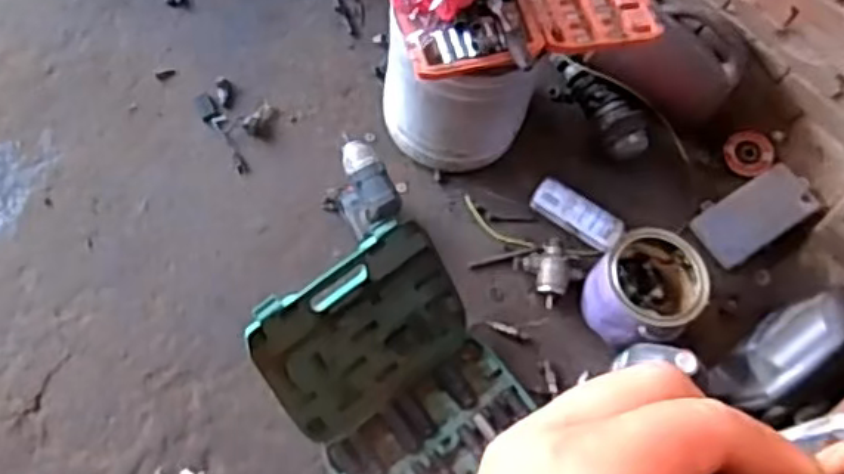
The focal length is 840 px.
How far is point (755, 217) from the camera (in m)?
1.428
